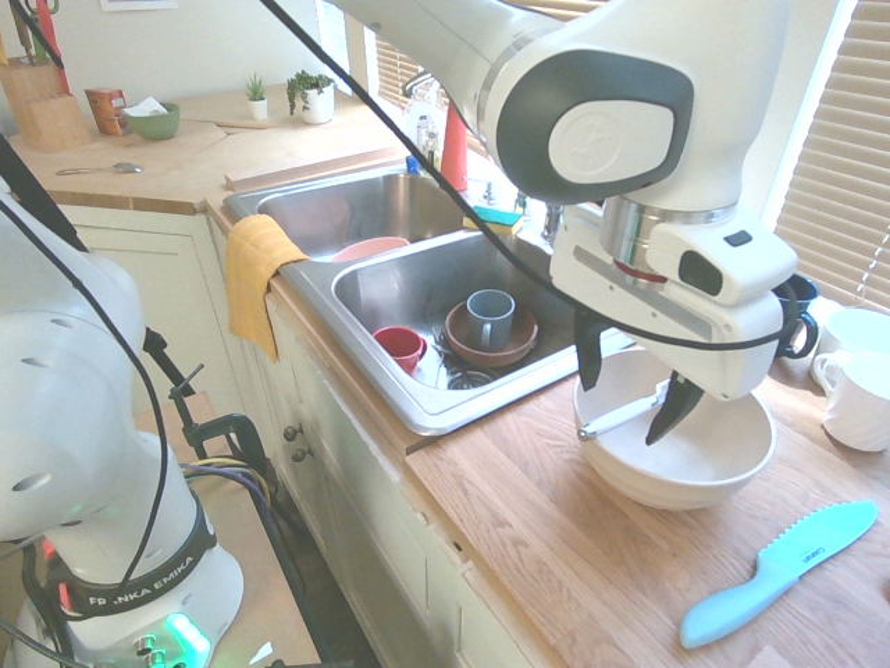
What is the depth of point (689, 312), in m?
0.387
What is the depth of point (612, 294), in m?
0.446
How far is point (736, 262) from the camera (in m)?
0.336
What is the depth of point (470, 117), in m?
0.373
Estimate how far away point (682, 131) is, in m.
0.304
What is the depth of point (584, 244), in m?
0.460
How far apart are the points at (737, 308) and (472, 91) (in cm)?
22.0
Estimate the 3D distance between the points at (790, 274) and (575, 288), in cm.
17.1
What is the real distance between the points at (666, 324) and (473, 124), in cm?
20.1
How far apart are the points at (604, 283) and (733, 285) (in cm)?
12.8
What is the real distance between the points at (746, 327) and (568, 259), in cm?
17.1
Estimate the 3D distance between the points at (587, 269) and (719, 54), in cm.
19.5
